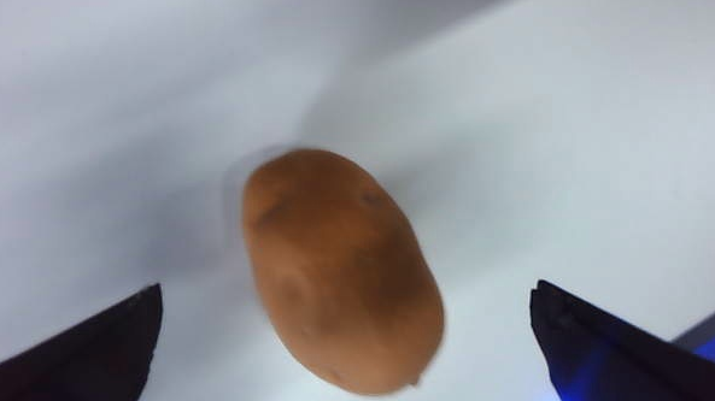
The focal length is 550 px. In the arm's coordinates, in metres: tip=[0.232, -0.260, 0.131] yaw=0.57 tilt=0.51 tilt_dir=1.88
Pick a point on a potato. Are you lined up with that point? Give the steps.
Potato: at (341, 270)
Going straight down, the gripper lands at: (334, 294)
Gap right in the image ≈ 0.002 m
Gap up in the image ≈ 0.007 m
Image right, in the arm's axes = (cos(yaw), sin(yaw)) = (cos(0.57), sin(0.57)) = (0.842, 0.540)
Image up, in the arm's axes = (-sin(yaw), cos(yaw)) = (-0.540, 0.842)
Move = gap right · image right + gap up · image up = 0.002 · (0.842, 0.540) + 0.007 · (-0.540, 0.842) = (-0.002, 0.007) m
New position = tip + move = (0.232, -0.260) + (-0.002, 0.007) = (0.230, -0.253) m
Length of the move = √((-0.002)² + 0.007²) = 0.007 m
Lined up (within 0.02 m)? 0.007 < 0.02, so yes
